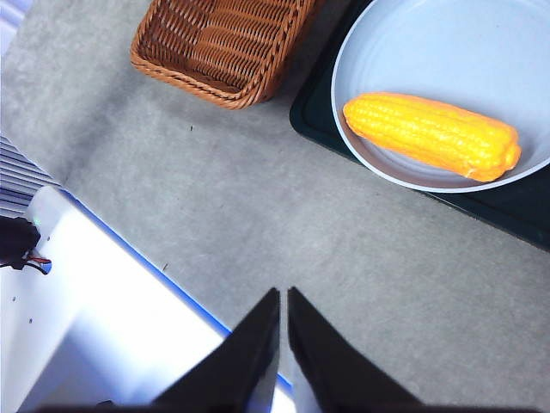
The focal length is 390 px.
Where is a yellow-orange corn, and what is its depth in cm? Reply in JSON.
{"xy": [431, 134], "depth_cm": 27.7}
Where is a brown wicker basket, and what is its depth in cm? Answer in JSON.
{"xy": [218, 43], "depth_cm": 43.2}
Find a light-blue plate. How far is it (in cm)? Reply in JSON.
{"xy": [413, 52], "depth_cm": 34.0}
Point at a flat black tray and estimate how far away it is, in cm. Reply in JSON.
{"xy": [314, 113], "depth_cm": 37.2}
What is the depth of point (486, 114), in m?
0.301
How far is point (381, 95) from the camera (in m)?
0.310
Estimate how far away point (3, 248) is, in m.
0.464
